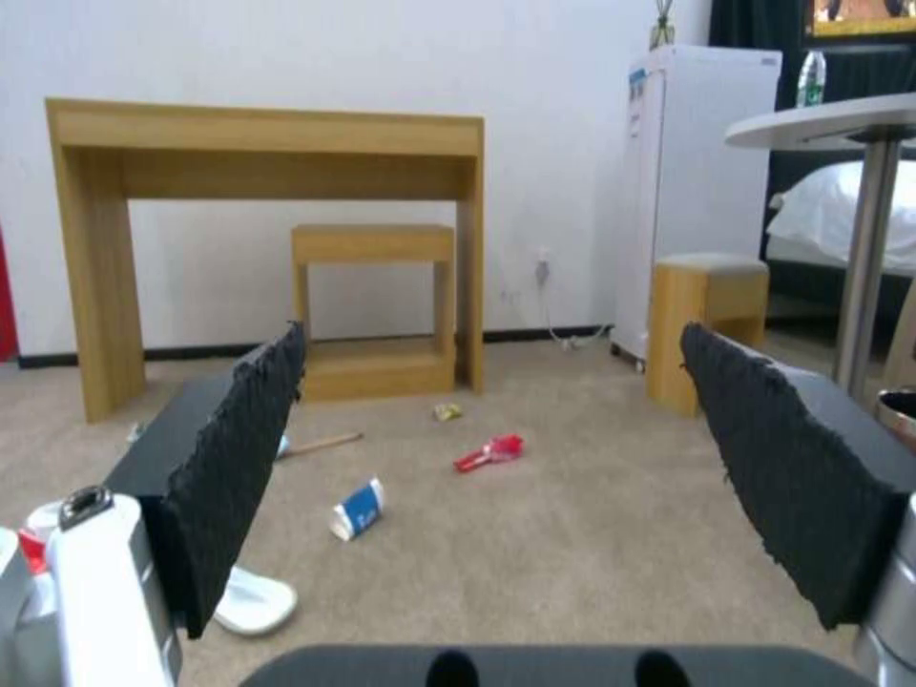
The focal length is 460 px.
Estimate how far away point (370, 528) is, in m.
1.062
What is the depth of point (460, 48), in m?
2.233
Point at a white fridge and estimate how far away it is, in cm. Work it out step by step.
Location: (692, 192)
Edge pixels: (620, 201), (762, 217)
Span in the image = sqrt((762 - 620)^2 + (217 - 201)^2) = 143 px
Actual span ≈ 61.5 cm
Depth = focal length * actual span / span in the image = 460 * 61.5 / 143 = 197.8 cm
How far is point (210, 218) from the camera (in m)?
2.119
